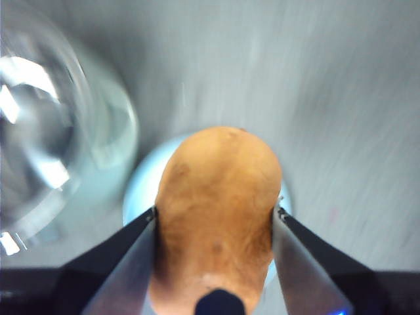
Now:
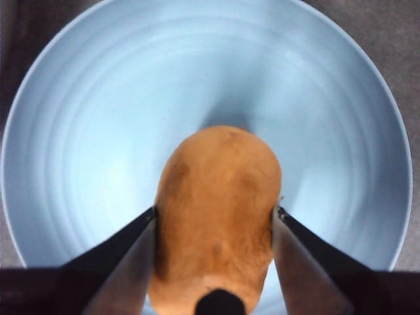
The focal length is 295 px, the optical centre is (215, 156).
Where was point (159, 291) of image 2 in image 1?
moved
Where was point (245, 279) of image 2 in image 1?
moved
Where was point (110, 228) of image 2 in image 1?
hidden
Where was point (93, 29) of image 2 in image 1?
[165, 147]
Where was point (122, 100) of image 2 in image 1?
hidden
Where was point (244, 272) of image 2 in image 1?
moved
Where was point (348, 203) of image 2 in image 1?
hidden
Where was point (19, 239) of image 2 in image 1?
hidden
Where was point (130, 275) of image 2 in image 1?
on the gripper
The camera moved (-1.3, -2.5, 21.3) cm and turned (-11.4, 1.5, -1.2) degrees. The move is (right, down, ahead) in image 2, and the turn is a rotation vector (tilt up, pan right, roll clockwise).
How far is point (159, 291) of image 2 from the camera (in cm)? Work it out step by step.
Match in image 1: it moved, so can't triangulate
Depth by eye ≈ 11.1 cm
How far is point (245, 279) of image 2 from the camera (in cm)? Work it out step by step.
Match in image 1: it moved, so can't triangulate
Depth by eye ≈ 10.6 cm
